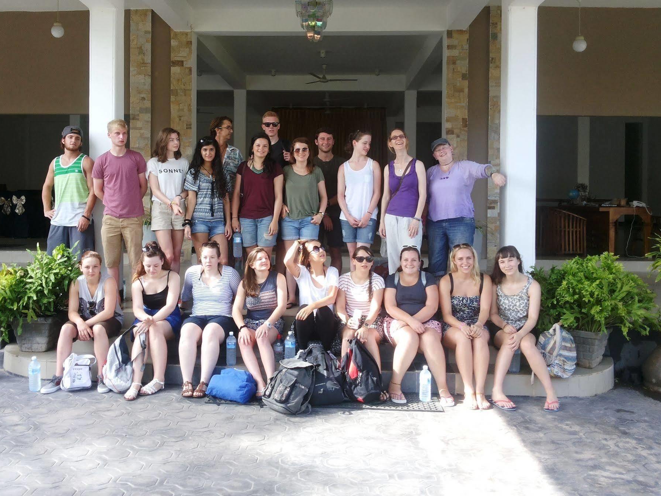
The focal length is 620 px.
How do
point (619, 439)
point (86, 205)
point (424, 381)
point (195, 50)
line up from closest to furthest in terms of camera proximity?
point (619, 439)
point (424, 381)
point (86, 205)
point (195, 50)

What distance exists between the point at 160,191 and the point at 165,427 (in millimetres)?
2034

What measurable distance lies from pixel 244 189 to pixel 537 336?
253cm

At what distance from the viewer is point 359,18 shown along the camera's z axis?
7766mm

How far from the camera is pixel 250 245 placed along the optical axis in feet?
16.2

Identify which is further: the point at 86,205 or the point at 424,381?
the point at 86,205

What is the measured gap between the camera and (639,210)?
30.7ft

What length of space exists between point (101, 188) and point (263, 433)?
8.32ft

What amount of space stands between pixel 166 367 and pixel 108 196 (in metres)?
1.46

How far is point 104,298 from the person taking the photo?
458cm

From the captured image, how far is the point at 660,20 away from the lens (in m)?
8.37

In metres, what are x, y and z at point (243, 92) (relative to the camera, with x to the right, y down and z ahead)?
(-1.70, -3.05, 12.11)

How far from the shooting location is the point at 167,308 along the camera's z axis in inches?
172

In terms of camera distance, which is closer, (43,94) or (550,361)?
(550,361)

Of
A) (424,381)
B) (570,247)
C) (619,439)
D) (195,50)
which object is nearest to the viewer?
(619,439)

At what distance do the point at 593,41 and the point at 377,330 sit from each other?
6.12 m

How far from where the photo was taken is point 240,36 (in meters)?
8.84

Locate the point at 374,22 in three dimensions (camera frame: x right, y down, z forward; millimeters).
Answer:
(550, -2833, 7760)

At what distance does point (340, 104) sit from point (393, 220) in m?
10.1

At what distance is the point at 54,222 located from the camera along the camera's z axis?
5.05 meters

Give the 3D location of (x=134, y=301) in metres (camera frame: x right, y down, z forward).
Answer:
(-1.40, 0.38, 4.39)

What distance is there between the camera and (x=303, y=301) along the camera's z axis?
4.46 m

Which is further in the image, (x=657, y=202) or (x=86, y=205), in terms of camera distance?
(x=657, y=202)
